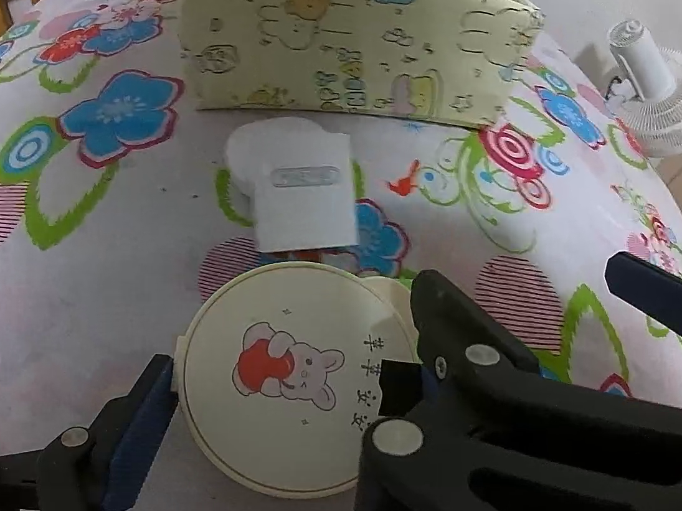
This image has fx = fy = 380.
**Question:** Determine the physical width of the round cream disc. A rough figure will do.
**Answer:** The span of the round cream disc from edge to edge is 6 cm.

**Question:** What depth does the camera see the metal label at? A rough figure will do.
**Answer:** The range from the camera to the metal label is 14 cm.

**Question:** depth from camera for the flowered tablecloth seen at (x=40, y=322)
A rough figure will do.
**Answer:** The flowered tablecloth appears at a camera distance of 14 cm.

